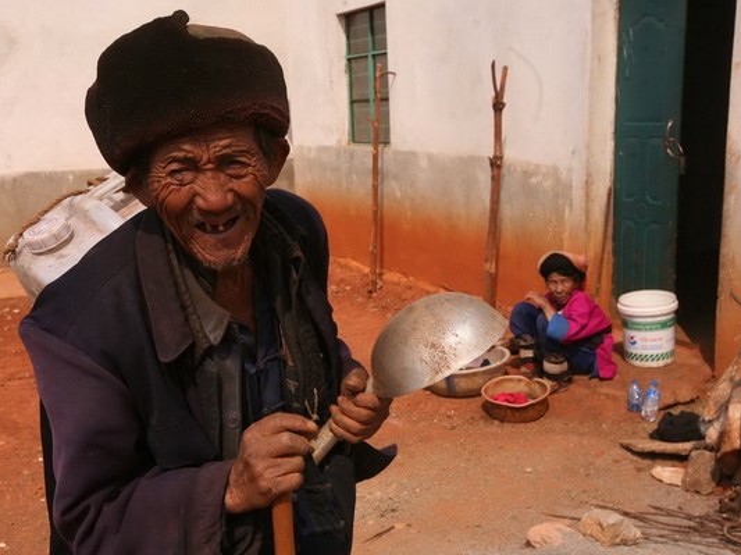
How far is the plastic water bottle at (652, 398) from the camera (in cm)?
444.1
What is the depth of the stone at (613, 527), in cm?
317.8
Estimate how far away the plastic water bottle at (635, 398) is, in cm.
453.5
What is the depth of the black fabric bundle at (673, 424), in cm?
401.2
